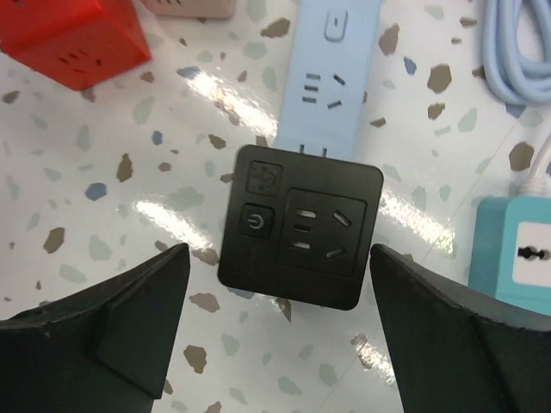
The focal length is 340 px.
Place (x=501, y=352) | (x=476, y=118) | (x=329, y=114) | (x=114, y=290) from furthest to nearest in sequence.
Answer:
(x=476, y=118), (x=329, y=114), (x=114, y=290), (x=501, y=352)

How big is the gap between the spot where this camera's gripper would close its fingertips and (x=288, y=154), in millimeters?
45

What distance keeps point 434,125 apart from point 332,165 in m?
0.103

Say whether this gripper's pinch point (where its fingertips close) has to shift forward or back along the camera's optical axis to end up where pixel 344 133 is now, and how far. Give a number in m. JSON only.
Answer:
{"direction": "forward", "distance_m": 0.027}

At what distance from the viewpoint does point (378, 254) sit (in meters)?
0.139

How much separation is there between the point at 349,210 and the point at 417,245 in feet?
0.288

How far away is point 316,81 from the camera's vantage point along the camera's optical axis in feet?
0.586

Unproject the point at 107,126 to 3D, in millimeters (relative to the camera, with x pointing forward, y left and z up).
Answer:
(232, 121, 59)

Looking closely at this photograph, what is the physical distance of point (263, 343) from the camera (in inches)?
8.76

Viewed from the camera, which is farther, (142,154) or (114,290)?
(142,154)

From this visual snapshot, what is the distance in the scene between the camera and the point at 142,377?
101 millimetres

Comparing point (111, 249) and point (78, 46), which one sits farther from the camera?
point (111, 249)

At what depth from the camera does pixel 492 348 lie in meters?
0.063

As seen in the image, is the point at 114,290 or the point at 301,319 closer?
the point at 114,290

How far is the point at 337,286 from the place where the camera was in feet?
0.512

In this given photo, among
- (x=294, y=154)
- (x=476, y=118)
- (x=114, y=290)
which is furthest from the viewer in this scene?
(x=476, y=118)

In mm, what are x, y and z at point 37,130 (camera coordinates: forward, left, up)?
(235, 172, 57)

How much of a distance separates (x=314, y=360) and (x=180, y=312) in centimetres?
11.8

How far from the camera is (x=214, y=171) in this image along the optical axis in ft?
0.740

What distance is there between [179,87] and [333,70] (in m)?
0.109

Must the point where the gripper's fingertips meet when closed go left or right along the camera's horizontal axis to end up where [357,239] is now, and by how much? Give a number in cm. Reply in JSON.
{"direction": "right", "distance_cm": 3.5}

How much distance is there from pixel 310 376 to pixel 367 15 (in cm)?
21.7

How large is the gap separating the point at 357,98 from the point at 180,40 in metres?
0.133

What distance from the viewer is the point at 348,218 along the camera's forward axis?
152 mm

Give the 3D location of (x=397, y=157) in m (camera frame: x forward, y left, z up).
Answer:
(0.217, -0.074, 0.035)

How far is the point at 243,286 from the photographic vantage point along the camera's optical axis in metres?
0.166

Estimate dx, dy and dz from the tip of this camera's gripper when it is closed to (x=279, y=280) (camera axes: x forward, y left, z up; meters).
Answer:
(0.013, 0.000, -0.015)
